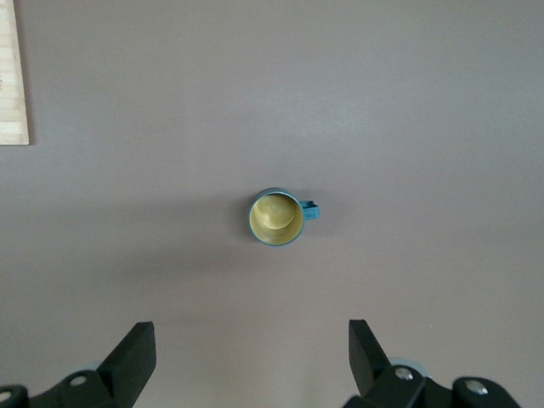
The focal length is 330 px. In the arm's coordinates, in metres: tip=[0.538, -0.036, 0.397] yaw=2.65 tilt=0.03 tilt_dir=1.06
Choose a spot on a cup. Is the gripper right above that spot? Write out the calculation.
Cup: pixel (278, 216)
Going straight down, the gripper lands at: (265, 206)
Gap right in the picture ≈ 0.022 m
Gap up in the picture ≈ -0.015 m
Picture right, in the arm's axes = (cos(yaw), sin(yaw)) = (cos(2.65), sin(2.65)) = (-0.882, 0.472)
Picture up, in the arm's axes = (-sin(yaw), cos(yaw)) = (-0.472, -0.882)
Move = gap right · picture right + gap up · picture up = 0.022 · (-0.882, 0.472) + (-0.015) · (-0.472, -0.882) = (-0.012, 0.024) m
Target = tip + move = (0.538, -0.036) + (-0.012, 0.024) = (0.526, -0.012) m
Length of the move = √((-0.012)² + 0.024²) = 0.027 m
Lined up (within 0.02 m)? 0.027 ≥ 0.02, so no
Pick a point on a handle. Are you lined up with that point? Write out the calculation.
Handle: pixel (310, 208)
Going straight down, the gripper lands at: (265, 206)
Gap right in the picture ≈ 0.069 m
Gap up in the picture ≈ 0.004 m
Picture right, in the arm's axes = (cos(yaw), sin(yaw)) = (cos(2.65), sin(2.65)) = (-0.882, 0.472)
Picture up, in the arm's axes = (-sin(yaw), cos(yaw)) = (-0.472, -0.882)
Move = gap right · picture right + gap up · picture up = 0.069 · (-0.882, 0.472) + 0.004 · (-0.472, -0.882) = (-0.063, 0.029) m
Target = tip + move = (0.538, -0.036) + (-0.063, 0.029) = (0.475, -0.007) m
Length of the move = √((-0.063)² + 0.029²) = 0.069 m
Lined up (within 0.02 m)? 0.069 ≥ 0.02, so no
